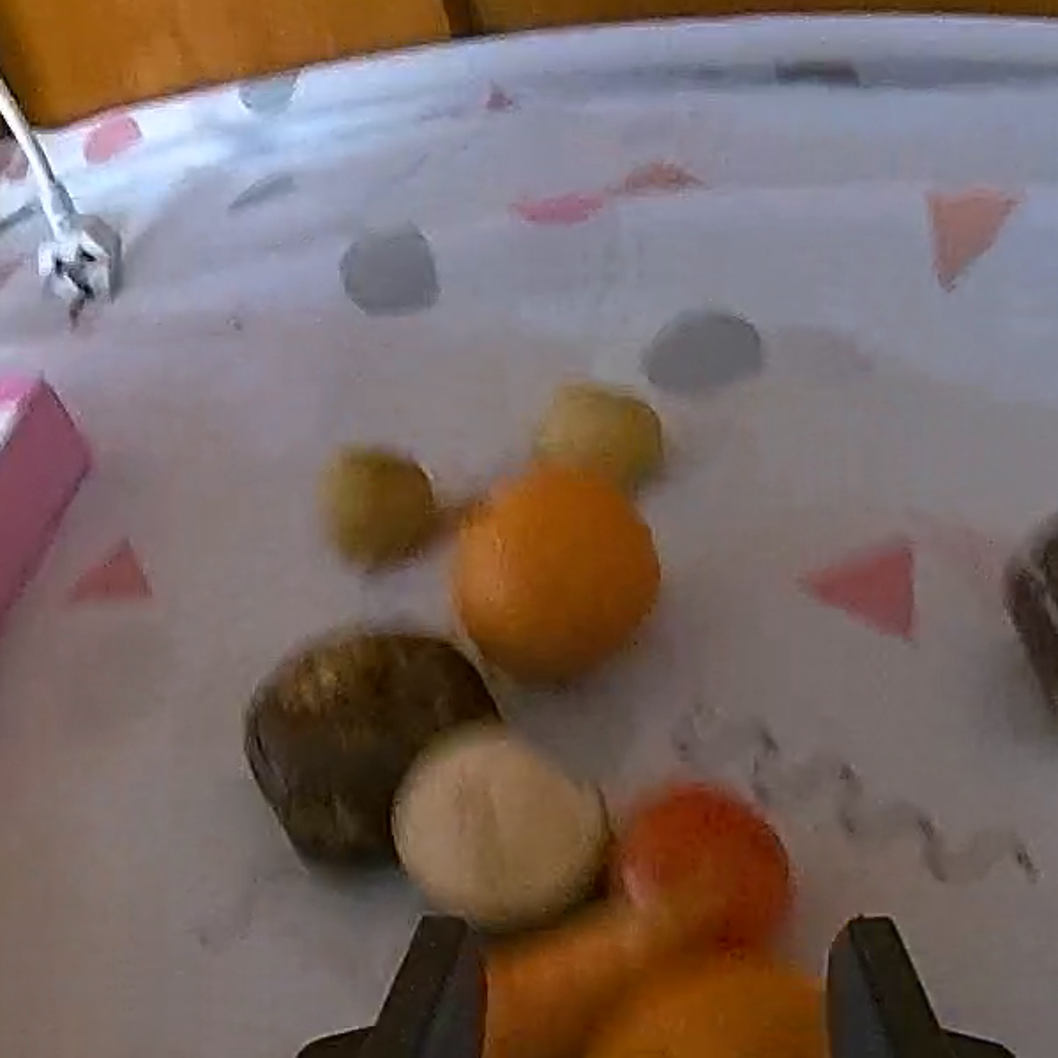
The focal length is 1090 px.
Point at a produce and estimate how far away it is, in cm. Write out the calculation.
Location: (338, 726)
Edges: (283, 828), (429, 635)
Size in pixels = √((429 - 283)² + (828 - 635)²) = 242 px
True size ≈ 4.3 cm
Depth = focal length × true size / size in pixels = 1090 × 4.3 / 242 = 19.4 cm
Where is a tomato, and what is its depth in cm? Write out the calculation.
Location: (700, 853)
Edges: (623, 820), (789, 903)
Size in pixels = √((789 - 623)² + (903 - 820)²) = 186 px
True size ≈ 2.8 cm
Depth = focal length × true size / size in pixels = 1090 × 2.8 / 186 = 16.4 cm
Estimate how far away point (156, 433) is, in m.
0.28
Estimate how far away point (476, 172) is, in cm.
34.4
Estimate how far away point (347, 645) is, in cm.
18.9
